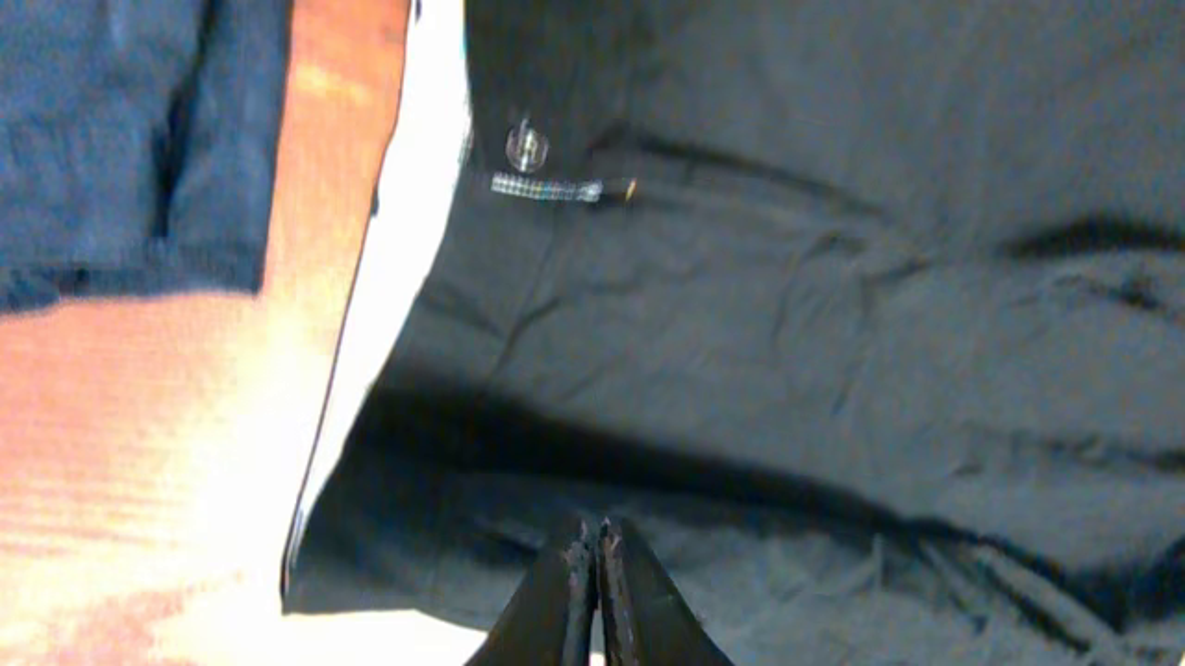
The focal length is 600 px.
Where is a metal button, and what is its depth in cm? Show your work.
Pixel: (524, 139)
Opposite edges: (509, 132), (542, 165)
Size in the image = sqrt((542 - 509)**2 + (165 - 132)**2) = 47 px
Actual size ~ 1.8 cm
Depth = focal length * actual size / size in the image = 600 * 1.8 / 47 = 23.0 cm
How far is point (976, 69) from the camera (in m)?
0.280
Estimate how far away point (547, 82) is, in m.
0.236
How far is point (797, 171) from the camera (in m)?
0.266
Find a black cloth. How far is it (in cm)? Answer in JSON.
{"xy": [821, 359], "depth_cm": 28.2}
